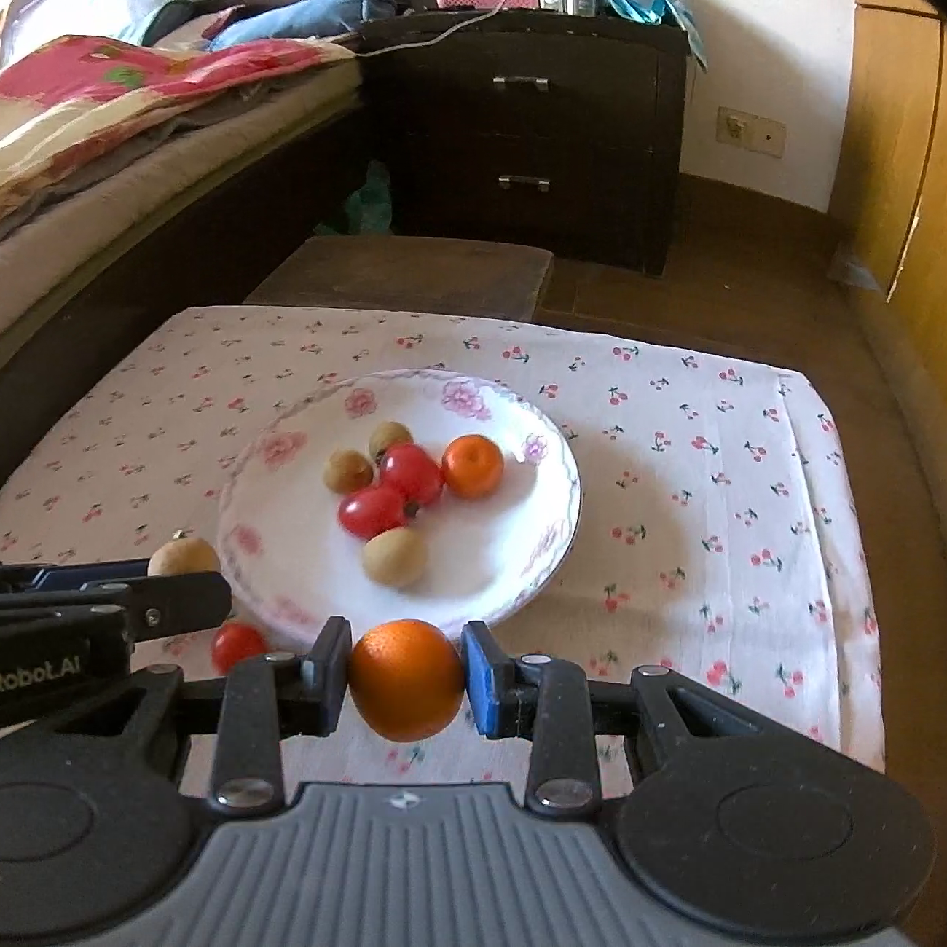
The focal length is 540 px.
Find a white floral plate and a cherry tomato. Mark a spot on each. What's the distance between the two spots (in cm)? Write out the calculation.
White floral plate: pixel (291, 564), depth ≈ 27.4 cm
Cherry tomato: pixel (408, 468), depth ≈ 27.7 cm
Offset in the image plane ≈ 7.7 cm
Depth offset = 27.7 − 27.4 = 0.3 cm
Total distance = √(offset in the image plane² + depth offset²) = √(7.7² + 0.3²) = 7.7 cm
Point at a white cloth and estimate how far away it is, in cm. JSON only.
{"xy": [716, 560], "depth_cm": 25.1}
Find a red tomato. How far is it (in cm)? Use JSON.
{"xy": [238, 639], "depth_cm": 23.4}
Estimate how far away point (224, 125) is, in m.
0.518
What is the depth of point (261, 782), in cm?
5.9
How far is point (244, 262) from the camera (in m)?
0.629
